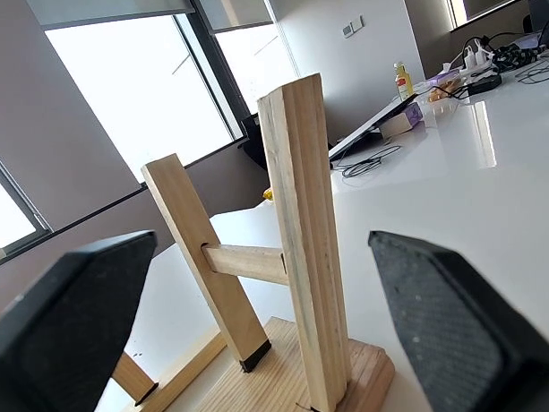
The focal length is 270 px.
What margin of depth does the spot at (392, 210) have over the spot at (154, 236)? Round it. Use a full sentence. Taking the spot at (154, 236) as the reference, the spot at (392, 210) is farther away by 15 inches.
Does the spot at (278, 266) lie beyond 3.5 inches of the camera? yes
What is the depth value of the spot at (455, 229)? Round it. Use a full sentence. From the viewpoint of this photo, the spot at (455, 229) is 14 inches away.
